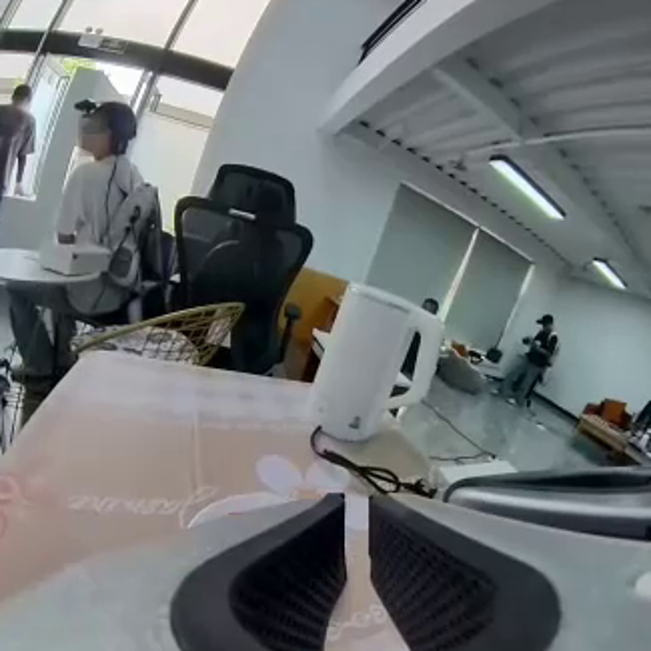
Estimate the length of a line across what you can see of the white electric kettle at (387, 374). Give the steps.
Actual size: about 18.6 cm
Endpoints: (323, 353), (430, 388)
Size in the image = sqrt((430 - 323)^2 + (388 - 353)^2) = 113 px
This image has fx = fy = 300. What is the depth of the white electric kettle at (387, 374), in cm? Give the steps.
Distance from the camera = focal length * actual size / size in the image = 300 * 18.6 / 113 = 49.4 cm
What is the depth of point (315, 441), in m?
0.487
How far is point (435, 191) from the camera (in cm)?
404.4
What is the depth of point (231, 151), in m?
2.942
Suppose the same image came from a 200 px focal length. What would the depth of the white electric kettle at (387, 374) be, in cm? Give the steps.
Distance from the camera = focal length * actual size / size in the image = 200 * 18.6 / 113 = 32.9 cm
